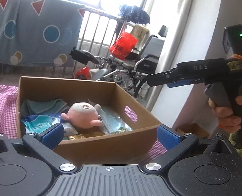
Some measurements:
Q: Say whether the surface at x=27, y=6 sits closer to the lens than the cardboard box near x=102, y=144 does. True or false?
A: false
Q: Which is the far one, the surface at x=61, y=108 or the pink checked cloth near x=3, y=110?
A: surface at x=61, y=108
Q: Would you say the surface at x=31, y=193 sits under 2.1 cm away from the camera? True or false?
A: false
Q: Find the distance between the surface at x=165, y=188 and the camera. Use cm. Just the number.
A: 5.0
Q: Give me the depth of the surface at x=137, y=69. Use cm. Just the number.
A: 141.9
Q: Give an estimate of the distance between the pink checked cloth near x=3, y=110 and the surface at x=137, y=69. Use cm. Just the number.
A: 125.0
